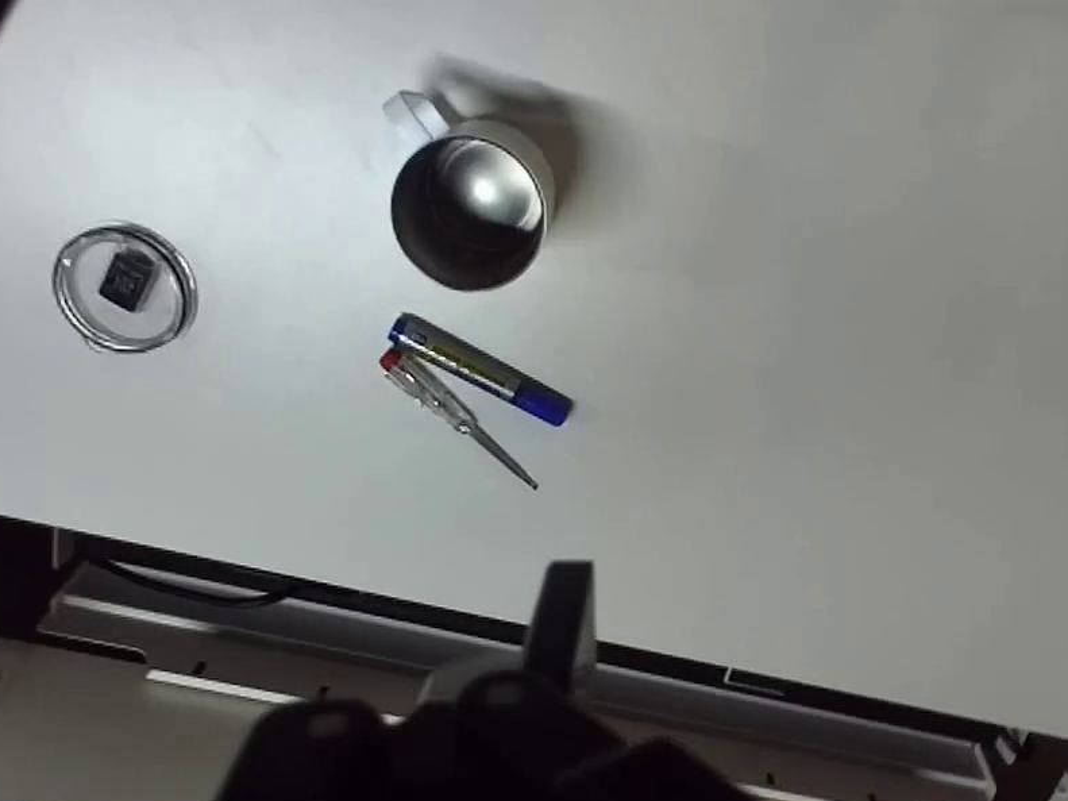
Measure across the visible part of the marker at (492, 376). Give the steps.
Physical span: about 12.9 cm
Endpoints: (394, 322), (567, 417)
Span in the image = sqrt((567 - 394)^2 + (417 - 322)^2) = 197 px
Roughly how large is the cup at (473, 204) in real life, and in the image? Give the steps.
Physical span: about 9.6 cm
Endpoints: (467, 119), (479, 290)
Span in the image = sqrt((479 - 467)^2 + (290 - 119)^2) = 171 px
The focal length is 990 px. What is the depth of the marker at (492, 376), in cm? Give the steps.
Depth = focal length * physical span / span in the image = 990 * 12.9 / 197 = 64.8 cm
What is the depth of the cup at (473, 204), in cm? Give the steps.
Depth = focal length * physical span / span in the image = 990 * 9.6 / 171 = 55.6 cm
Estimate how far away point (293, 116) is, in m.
0.603
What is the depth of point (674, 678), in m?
0.926
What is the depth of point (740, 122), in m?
0.619
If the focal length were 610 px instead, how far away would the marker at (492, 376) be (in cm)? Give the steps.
Depth = focal length * physical span / span in the image = 610 * 12.9 / 197 = 39.9 cm
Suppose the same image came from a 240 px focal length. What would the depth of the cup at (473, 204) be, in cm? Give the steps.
Depth = focal length * physical span / span in the image = 240 * 9.6 / 171 = 13.5 cm
